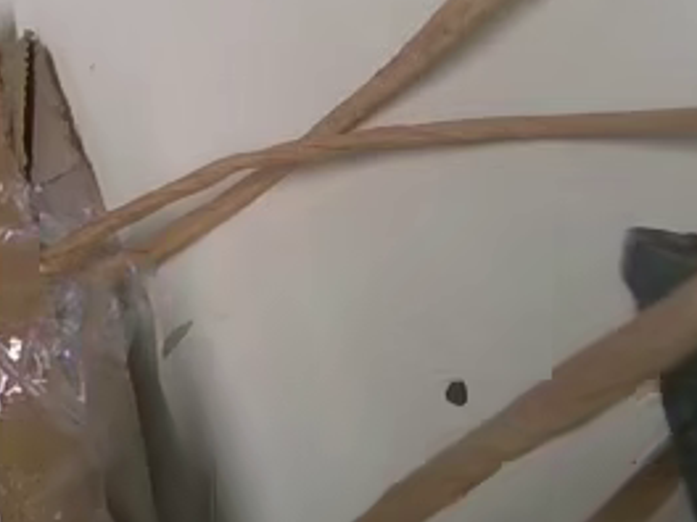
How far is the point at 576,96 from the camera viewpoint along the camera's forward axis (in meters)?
0.131

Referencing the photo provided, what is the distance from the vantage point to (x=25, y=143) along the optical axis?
169mm

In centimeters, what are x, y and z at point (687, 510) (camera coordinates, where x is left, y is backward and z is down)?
(-3.2, -10.7, 2.4)

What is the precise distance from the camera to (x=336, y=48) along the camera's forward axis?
15.0 cm

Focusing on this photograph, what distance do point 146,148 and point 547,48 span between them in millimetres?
64

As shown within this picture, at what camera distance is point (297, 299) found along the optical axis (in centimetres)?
14.3

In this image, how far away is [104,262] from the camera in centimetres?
15.6

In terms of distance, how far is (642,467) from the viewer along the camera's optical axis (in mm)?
111

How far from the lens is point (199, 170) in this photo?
15.5 centimetres

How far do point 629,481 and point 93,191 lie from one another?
93 millimetres

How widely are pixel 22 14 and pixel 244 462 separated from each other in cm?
10.1

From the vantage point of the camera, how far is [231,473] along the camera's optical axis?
0.138m

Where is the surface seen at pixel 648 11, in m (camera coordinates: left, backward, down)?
(-0.036, -0.129, -0.030)

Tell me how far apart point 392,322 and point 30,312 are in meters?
0.057

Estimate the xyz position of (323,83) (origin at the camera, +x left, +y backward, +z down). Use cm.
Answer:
(0.4, -15.0, -2.6)

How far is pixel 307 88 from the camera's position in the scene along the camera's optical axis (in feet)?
0.495

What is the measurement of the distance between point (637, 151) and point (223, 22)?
0.070m
